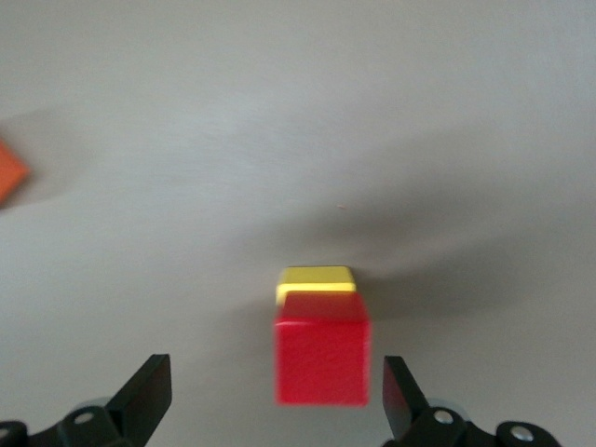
[request] Camera view: the yellow cube @ column 326, row 278 left or right of the gripper?
[reply] right
[request] Camera view: the red block @ column 321, row 326 left or right of the gripper?
[reply] right
[request] Operator here: in the gripper camera, should I jog up or down to aim at the yellow cube @ column 326, row 278?
[reply] up
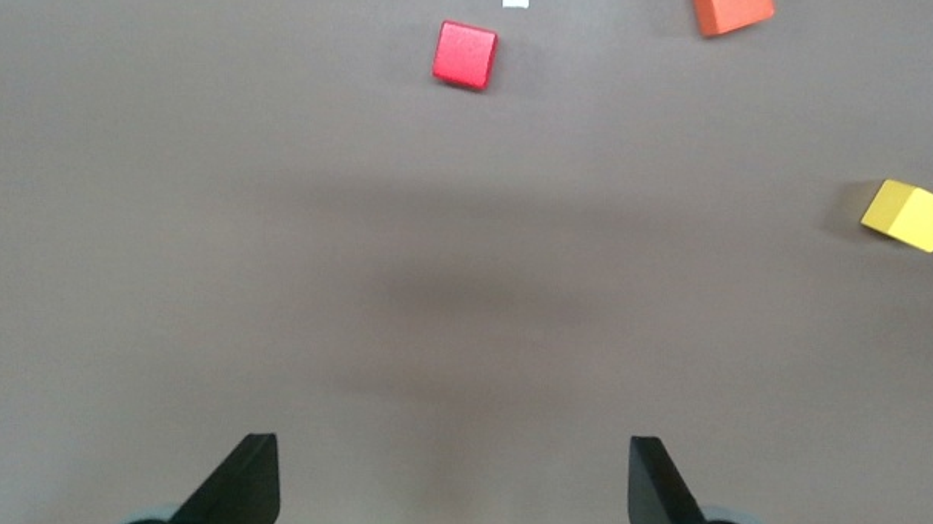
[request] Operator here: in the gripper camera, should I jog up or down to aim at the red block @ column 466, row 48?
[reply] up
